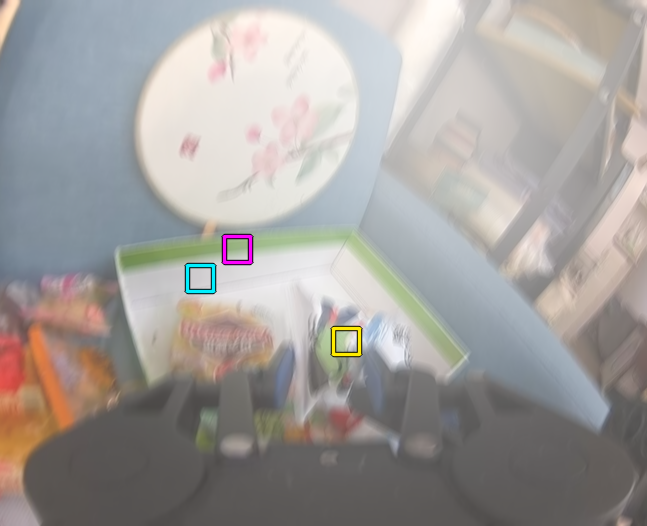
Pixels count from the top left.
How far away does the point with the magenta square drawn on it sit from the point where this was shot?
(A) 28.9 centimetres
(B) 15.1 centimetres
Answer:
A
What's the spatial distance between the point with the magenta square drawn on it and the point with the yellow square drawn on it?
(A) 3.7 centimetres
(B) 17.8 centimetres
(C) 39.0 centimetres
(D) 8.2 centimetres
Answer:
B
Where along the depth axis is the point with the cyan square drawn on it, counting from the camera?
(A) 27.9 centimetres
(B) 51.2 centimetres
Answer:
A
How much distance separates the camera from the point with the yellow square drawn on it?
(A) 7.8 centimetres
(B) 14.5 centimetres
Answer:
B
